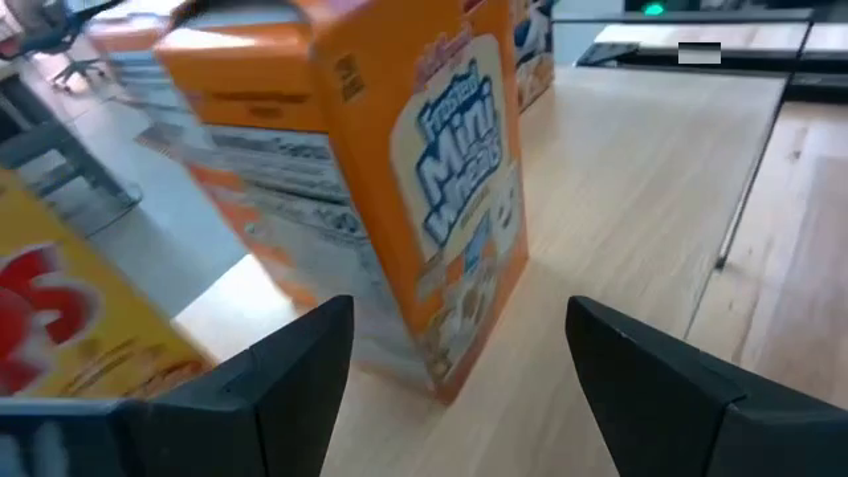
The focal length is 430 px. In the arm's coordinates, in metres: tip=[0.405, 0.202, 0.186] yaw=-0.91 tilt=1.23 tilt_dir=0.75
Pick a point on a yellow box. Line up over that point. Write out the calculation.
Yellow box: pixel (89, 343)
Where the gripper would land: (493, 406)
Offset right in the image ≈ -0.102 m
Offset up in the image ≈ -0.001 m
Image right, in the arm's axes = (cos(yaw), sin(yaw)) = (cos(-0.91), sin(-0.91)) = (0.614, -0.790)
Image up, in the arm's axes = (-sin(yaw), cos(yaw)) = (0.790, 0.614)
Move = offset right × image right + offset up × image up = -0.102 × (0.614, -0.790) + (-0.001) × (0.790, 0.614) = (-0.063, 0.080) m
Target = tip + move = (0.405, 0.202) + (-0.063, 0.080) = (0.342, 0.282) m
Distance to move = √((-0.063)² + 0.080²) = 0.102 m
Lined up already (within 0.02 m)? 0.102 ≥ 0.02, so no
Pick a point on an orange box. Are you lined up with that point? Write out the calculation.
Orange box: pixel (351, 93)
Where the gripper would land: (493, 406)
Offset right in the image ≈ -0.008 m
Offset up in the image ≈ 0.003 m
Image right, in the arm's axes = (cos(yaw), sin(yaw)) = (cos(-0.91), sin(-0.91)) = (0.614, -0.790)
Image up, in the arm's axes = (-sin(yaw), cos(yaw)) = (0.790, 0.614)
Move = offset right × image right + offset up × image up = -0.008 × (0.614, -0.790) + 0.003 × (0.790, 0.614) = (-0.003, 0.008) m
Target = tip + move = (0.405, 0.202) + (-0.003, 0.008) = (0.402, 0.210) m
Distance to move = √((-0.003)² + 0.008²) = 0.009 m
Lined up (within 0.02 m)? 0.009 < 0.02, so yes
